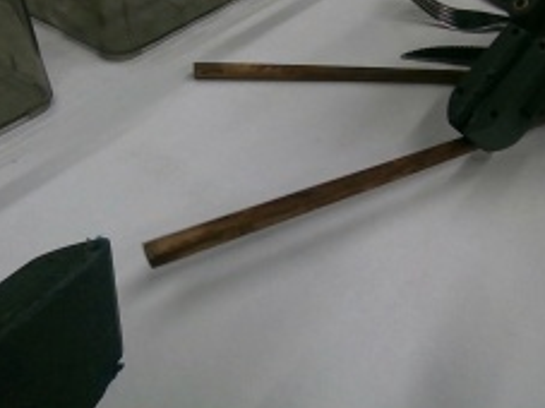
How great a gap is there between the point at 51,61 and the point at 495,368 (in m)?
0.213

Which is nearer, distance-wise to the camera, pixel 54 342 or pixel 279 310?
pixel 54 342

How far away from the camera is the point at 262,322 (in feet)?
0.508

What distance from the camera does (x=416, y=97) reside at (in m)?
0.235

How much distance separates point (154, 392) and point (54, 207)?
76mm

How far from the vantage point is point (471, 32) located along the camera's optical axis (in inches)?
10.91

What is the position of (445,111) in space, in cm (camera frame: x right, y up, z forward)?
(7.8, 4.1, 22.9)

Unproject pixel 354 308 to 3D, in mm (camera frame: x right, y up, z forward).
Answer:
(26, -32, 159)

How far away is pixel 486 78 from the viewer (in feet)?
0.619

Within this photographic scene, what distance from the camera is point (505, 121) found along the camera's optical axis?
18.4cm

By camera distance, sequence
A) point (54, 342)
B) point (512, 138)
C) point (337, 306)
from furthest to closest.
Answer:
point (512, 138) → point (337, 306) → point (54, 342)

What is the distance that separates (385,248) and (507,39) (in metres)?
0.092

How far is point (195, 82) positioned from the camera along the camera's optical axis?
0.232 m

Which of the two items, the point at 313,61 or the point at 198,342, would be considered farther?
the point at 313,61

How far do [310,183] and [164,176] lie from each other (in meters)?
0.053

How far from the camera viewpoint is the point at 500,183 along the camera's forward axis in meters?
0.199

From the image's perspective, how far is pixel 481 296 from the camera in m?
0.164
